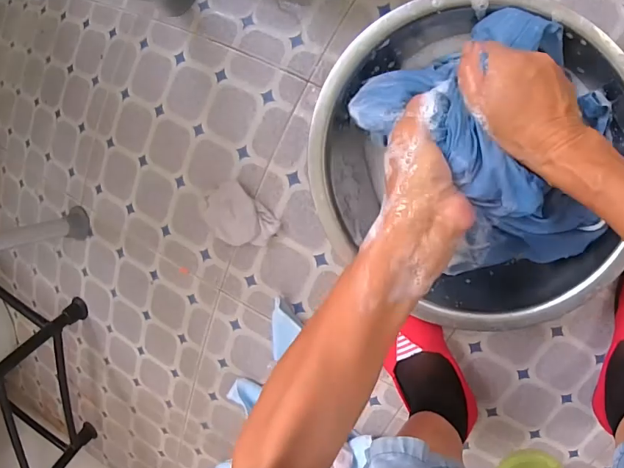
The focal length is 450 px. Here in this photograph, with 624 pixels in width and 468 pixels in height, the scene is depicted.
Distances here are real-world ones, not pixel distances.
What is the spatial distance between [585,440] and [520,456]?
10.1 centimetres

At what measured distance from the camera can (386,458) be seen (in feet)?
0.95

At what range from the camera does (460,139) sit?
30.9 centimetres

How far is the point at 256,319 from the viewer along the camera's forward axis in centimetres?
62.9

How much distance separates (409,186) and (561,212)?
5.51 inches

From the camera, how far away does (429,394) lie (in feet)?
1.63

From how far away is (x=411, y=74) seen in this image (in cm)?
35.5

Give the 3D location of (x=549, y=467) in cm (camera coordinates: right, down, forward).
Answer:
(32.7, 32.8, 50.9)

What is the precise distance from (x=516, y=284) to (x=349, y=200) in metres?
0.20

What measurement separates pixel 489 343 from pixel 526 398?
10.0 cm

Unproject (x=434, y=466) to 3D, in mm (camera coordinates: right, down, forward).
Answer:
(87, 175, 297)

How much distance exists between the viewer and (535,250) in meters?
0.39

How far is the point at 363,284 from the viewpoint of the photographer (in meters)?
0.31

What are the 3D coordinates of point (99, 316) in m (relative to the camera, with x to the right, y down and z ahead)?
(-0.388, 0.121, 0.733)

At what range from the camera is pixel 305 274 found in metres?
0.59

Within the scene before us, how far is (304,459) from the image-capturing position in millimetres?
292
